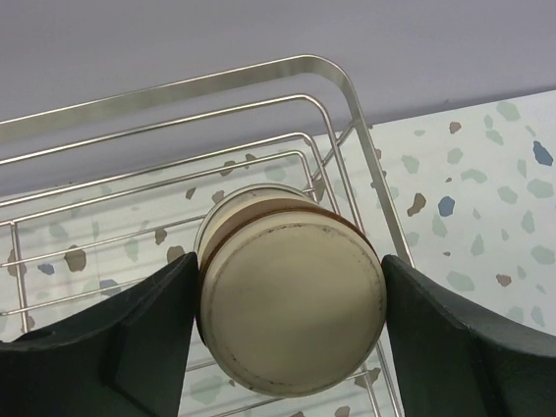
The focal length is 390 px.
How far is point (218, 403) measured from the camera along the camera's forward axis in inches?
9.83

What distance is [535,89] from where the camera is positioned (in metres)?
0.302

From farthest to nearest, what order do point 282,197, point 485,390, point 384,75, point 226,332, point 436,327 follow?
1. point 384,75
2. point 282,197
3. point 226,332
4. point 436,327
5. point 485,390

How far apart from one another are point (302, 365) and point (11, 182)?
26.0 centimetres

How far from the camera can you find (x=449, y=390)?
79 millimetres

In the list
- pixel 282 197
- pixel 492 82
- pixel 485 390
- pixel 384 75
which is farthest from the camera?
pixel 492 82

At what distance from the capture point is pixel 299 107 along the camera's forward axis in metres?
0.266

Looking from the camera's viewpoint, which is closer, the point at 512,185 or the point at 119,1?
the point at 119,1

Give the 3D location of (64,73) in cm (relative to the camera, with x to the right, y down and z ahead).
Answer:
(-10.1, -6.4, 18.8)

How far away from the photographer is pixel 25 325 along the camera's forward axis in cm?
26.1

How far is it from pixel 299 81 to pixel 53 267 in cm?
20.9

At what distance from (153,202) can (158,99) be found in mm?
120

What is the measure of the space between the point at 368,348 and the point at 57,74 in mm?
184

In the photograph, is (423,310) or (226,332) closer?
(423,310)

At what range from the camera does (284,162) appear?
28.8 cm

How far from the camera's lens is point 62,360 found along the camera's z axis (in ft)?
0.213

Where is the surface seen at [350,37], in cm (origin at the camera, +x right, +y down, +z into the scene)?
(3.8, -8.9, 20.1)

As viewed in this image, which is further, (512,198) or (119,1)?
(512,198)

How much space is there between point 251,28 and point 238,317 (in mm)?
133

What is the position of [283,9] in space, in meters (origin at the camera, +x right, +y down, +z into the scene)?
(0.002, -0.089, 0.174)

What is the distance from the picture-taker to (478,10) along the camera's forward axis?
197 mm

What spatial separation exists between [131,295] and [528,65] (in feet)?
0.957

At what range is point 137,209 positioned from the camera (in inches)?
11.03
